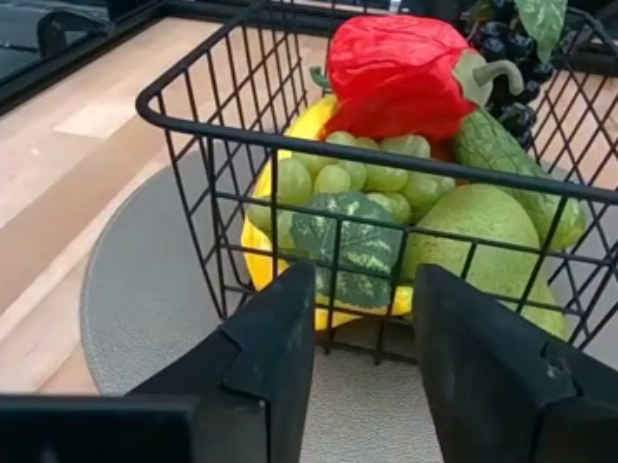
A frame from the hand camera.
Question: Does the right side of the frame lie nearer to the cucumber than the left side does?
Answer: yes

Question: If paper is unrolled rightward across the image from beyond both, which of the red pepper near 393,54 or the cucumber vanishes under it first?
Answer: the red pepper

